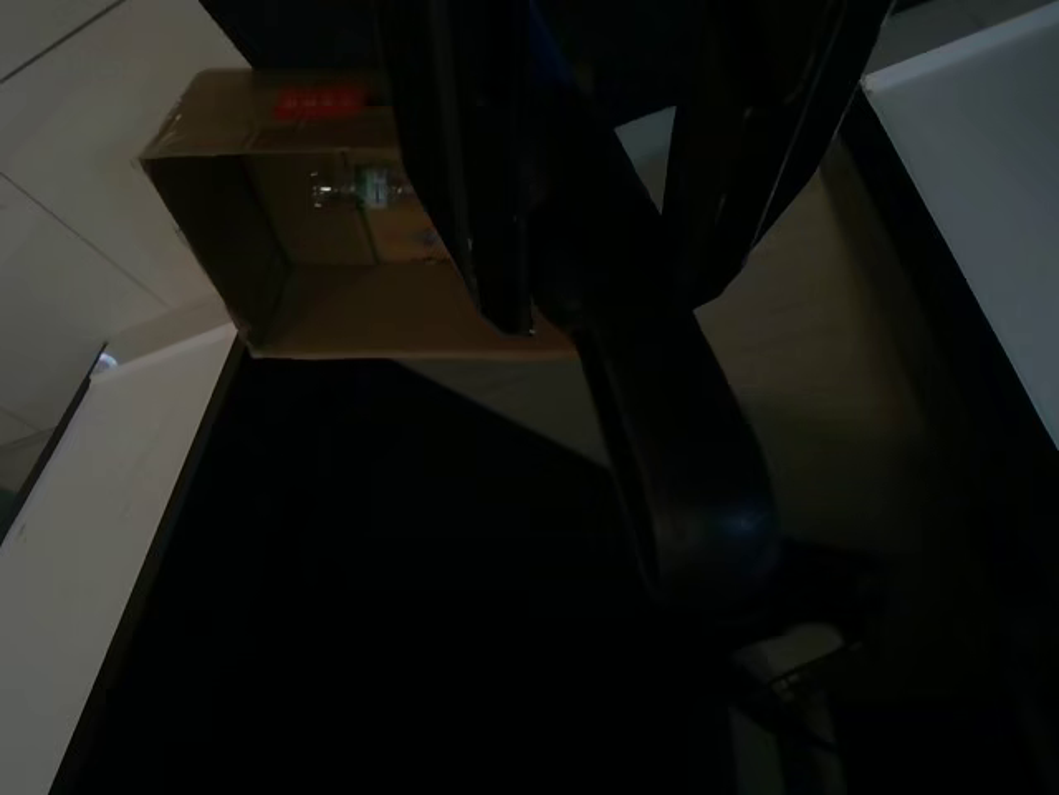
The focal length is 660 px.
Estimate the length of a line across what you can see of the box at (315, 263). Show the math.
Physical span: about 24.8 cm
Endpoints: (235, 322), (407, 198)
Apparent span = sqrt((407 - 235)^2 + (322 - 198)^2) = 212 px
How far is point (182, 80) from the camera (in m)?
0.686
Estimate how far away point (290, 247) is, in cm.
85.7
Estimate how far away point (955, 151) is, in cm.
58.4
